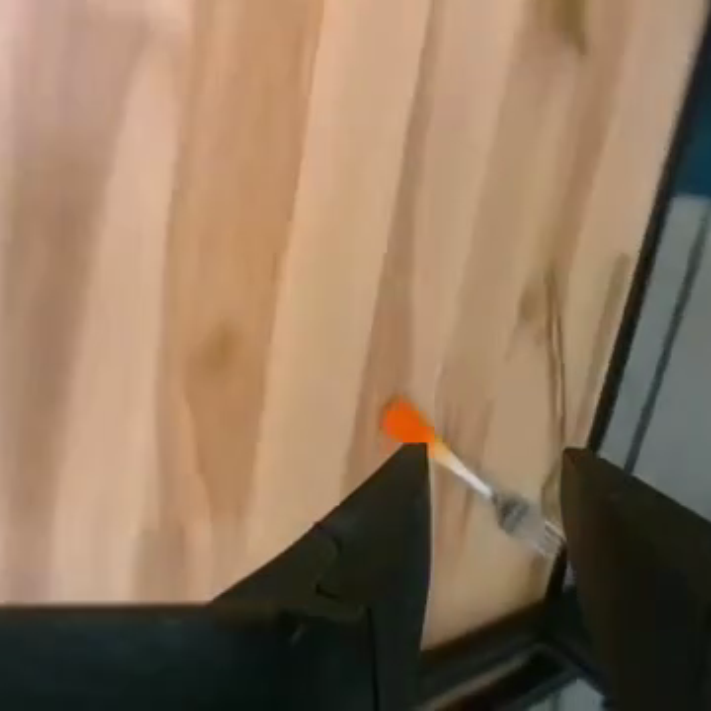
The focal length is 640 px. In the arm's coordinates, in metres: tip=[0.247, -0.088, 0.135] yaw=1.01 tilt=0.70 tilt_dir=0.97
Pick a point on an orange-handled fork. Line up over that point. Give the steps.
Orange-handled fork: at (465, 474)
Spot straight below the gripper: (189, 296)
Gap right in the picture ~ 0.129 m
Gap up in the picture ~ -0.122 m
Picture right, in the arm's axes = (cos(yaw), sin(yaw)) = (cos(1.01), sin(1.01)) = (0.532, 0.847)
Picture up, in the arm's axes = (-sin(yaw), cos(yaw)) = (-0.847, 0.532)
Move = gap right * picture right + gap up * picture up = 0.129 * (0.532, 0.847) + (-0.122) * (-0.847, 0.532) = (0.172, 0.044) m
Goal = tip + move = (0.247, -0.088) + (0.172, 0.044) = (0.419, -0.044) m
Length of the move = sqrt(0.172**2 + 0.044**2) = 0.178 m
Lined up before the move (within 0.02 m)? 0.178 >= 0.02, so no
